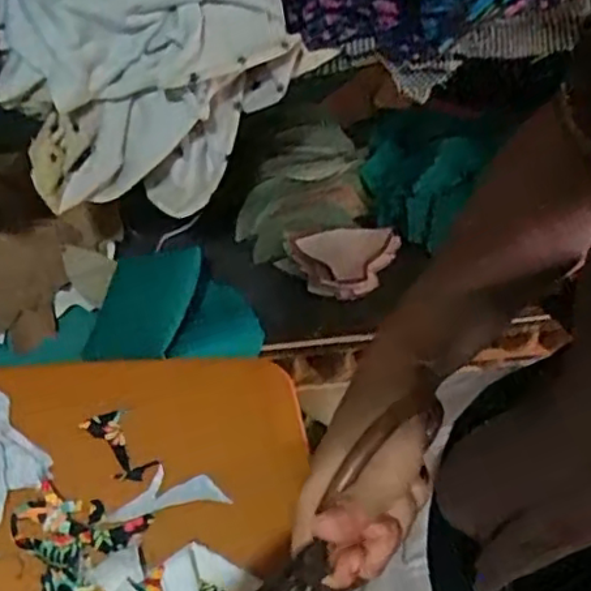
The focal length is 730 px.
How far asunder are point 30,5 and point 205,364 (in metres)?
0.278

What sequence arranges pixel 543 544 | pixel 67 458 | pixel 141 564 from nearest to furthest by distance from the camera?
pixel 543 544 → pixel 141 564 → pixel 67 458

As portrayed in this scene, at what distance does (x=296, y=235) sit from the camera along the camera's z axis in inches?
28.40

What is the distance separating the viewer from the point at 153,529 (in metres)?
0.493

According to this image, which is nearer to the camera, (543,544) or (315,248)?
(543,544)

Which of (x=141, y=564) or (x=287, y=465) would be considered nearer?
(x=141, y=564)

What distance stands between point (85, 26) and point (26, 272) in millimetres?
318

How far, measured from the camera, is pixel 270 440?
540 mm

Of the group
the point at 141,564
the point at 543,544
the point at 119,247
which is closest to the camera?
the point at 543,544

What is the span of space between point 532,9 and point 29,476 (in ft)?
1.529

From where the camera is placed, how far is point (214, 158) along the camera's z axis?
52.6cm

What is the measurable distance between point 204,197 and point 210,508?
22.5cm

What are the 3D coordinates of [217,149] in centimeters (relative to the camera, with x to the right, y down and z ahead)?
(-5.7, -10.1, 52.4)

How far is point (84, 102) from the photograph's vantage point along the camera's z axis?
46.7cm

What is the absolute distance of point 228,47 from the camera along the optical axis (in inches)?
18.66

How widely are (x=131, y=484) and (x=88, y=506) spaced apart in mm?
35

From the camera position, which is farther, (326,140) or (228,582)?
(326,140)

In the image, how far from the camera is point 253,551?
19.53 inches

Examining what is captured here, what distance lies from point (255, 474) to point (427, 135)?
16.91 inches

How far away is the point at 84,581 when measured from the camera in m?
0.466

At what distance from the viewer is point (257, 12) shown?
46.9 cm

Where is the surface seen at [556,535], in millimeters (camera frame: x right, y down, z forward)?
(89, 84, 265)

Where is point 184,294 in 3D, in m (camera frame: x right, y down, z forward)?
(-0.093, 0.000, 0.604)
